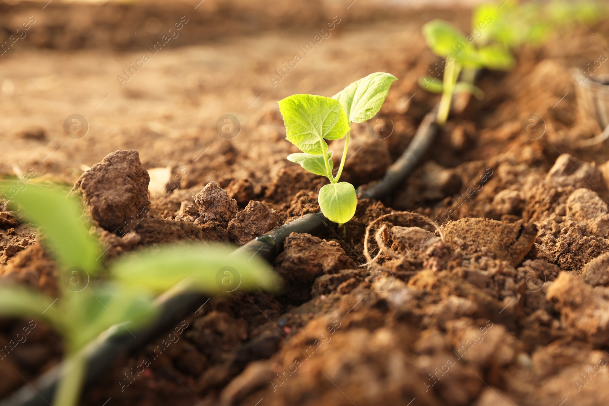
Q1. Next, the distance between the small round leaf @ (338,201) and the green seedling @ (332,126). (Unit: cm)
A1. 5.0

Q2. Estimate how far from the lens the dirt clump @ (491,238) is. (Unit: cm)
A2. 32.5

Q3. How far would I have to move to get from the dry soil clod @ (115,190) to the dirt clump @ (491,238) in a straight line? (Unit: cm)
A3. 23.3

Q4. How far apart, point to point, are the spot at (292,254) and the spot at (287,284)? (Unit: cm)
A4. 1.9

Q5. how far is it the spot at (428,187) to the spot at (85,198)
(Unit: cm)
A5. 27.2

